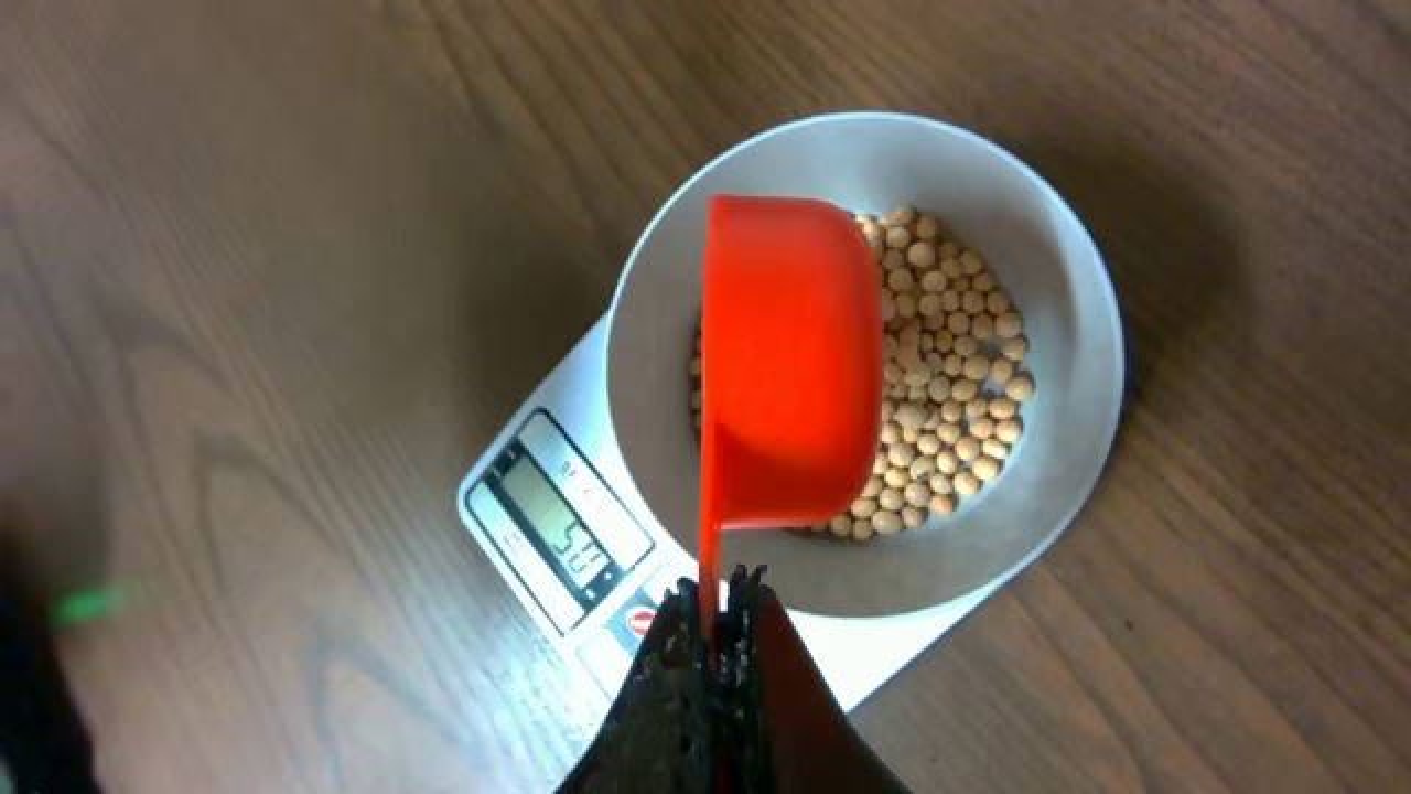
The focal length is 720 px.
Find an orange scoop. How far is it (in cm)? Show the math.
Location: (790, 312)
Edge pixels: (703, 417), (879, 419)
Span in the image = sqrt((879 - 703)**2 + (419 - 417)**2) = 176 px
Physical span ~ 2.6 cm
Depth = focal length * physical span / span in the image = 720 * 2.6 / 176 = 10.6 cm
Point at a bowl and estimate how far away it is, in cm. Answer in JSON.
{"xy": [869, 162], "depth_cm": 18.0}
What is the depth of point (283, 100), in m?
0.34
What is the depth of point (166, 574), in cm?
35.5
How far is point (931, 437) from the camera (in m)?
0.19
